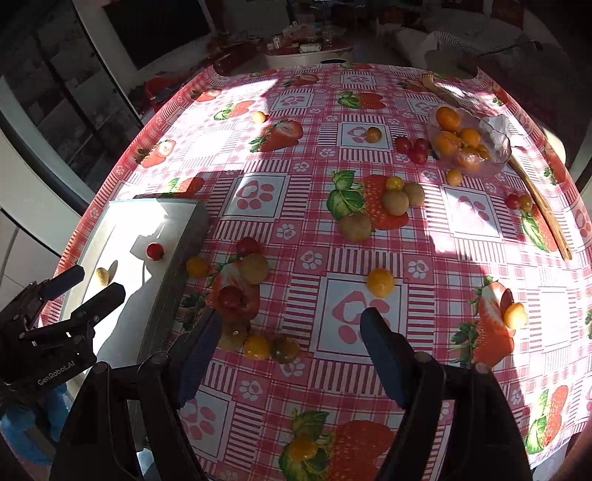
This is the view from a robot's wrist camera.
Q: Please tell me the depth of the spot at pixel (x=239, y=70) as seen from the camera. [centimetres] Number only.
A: 224.6
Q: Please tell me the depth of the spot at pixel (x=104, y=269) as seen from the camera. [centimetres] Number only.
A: 23.0
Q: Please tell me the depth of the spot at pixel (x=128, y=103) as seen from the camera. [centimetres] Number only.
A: 129.2
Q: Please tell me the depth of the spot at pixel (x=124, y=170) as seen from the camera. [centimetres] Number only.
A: 31.7
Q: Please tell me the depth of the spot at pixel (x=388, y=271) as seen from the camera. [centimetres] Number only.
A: 16.6
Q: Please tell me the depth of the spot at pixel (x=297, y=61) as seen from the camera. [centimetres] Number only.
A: 118.1
